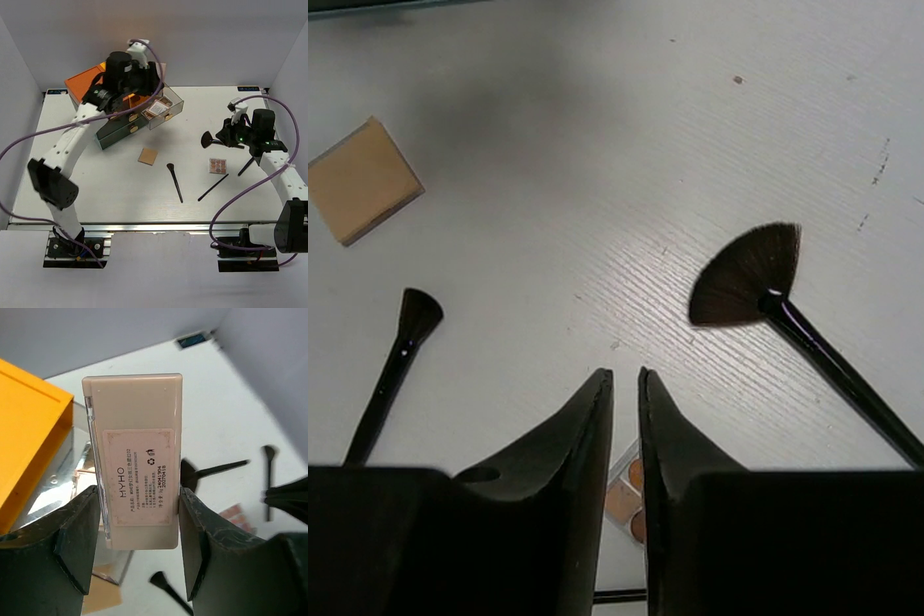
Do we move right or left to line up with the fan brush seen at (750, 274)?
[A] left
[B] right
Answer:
[B] right
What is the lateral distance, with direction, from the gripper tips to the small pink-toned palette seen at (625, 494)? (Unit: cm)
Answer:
0.7 centimeters to the left
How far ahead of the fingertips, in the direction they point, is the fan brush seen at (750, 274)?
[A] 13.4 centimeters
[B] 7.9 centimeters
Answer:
[A] 13.4 centimeters
